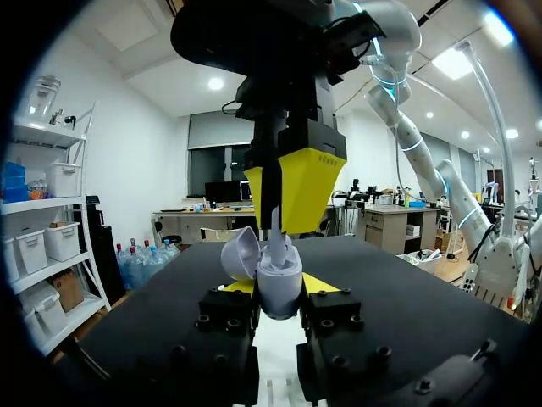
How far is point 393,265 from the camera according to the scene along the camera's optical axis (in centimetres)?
38.5

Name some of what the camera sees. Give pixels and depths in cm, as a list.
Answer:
- earbud [277,231]: 8.8 cm

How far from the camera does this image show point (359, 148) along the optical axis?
9.182 ft

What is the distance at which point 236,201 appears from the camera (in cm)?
269.8

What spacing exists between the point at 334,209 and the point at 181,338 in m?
2.643

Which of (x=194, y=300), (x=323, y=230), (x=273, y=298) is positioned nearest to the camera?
(x=273, y=298)

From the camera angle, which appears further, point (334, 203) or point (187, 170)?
point (187, 170)

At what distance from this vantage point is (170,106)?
7.291ft

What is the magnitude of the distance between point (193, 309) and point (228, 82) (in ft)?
8.604

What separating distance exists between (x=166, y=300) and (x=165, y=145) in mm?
3057

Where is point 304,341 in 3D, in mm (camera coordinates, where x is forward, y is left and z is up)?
(179, -32, -171)

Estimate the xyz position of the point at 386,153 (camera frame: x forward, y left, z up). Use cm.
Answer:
(281.6, -201.8, 101.7)

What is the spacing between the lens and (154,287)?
29.3 centimetres

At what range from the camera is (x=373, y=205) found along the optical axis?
6.716ft

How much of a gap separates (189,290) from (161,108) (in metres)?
3.141

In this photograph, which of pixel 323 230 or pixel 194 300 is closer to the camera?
pixel 194 300

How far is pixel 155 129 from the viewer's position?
82.88 inches

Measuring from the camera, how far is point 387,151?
281.4cm
